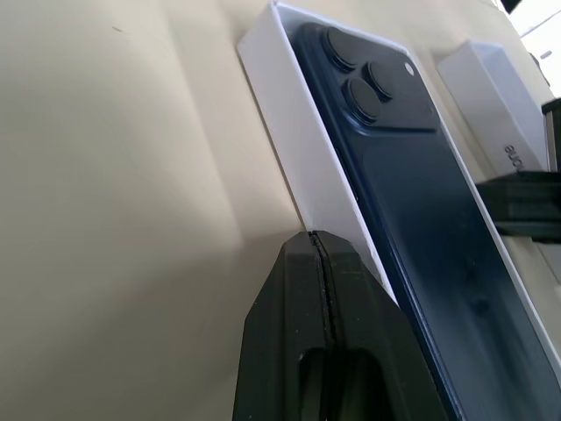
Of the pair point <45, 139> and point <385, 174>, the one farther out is point <385, 174>.
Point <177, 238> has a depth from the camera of 8.4 cm.
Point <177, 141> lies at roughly 9.4 cm from the camera.
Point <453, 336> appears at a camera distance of 9.9 cm.
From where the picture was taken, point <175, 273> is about 8.1 cm away.
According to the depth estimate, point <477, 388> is 9.7 cm from the camera.
